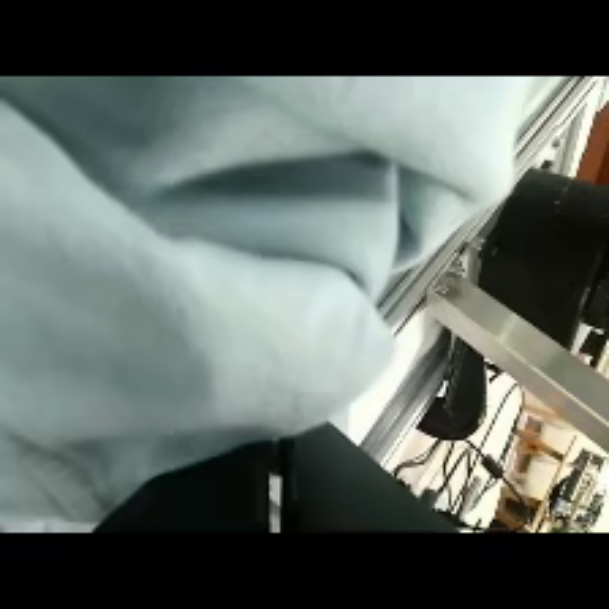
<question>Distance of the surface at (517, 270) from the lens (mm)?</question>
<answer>Somewhere near 452 millimeters.</answer>
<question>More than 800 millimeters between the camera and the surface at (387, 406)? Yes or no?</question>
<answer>No</answer>
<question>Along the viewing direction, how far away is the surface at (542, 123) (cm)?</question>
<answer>Its depth is about 49.2 centimeters.</answer>
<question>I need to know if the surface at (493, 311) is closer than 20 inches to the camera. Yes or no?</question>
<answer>Yes</answer>
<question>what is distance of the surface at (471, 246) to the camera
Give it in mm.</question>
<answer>About 457 millimeters from the camera.</answer>
